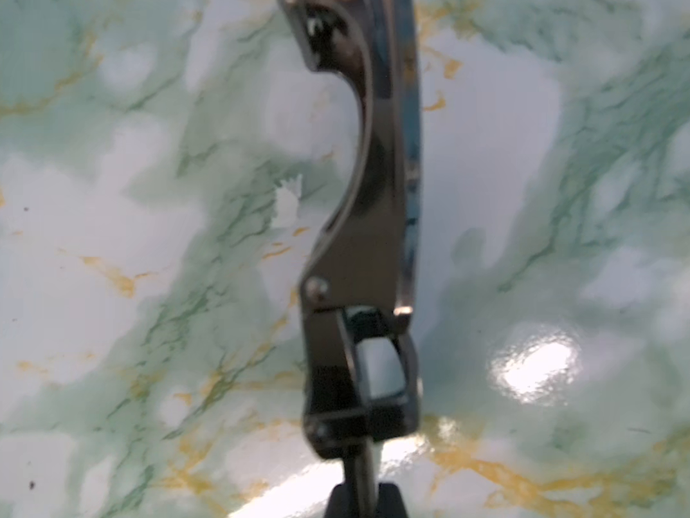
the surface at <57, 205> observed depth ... 12.0 cm
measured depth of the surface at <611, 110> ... 10.6 cm
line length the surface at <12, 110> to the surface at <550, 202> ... 14.4 cm
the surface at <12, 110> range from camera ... 11.7 cm
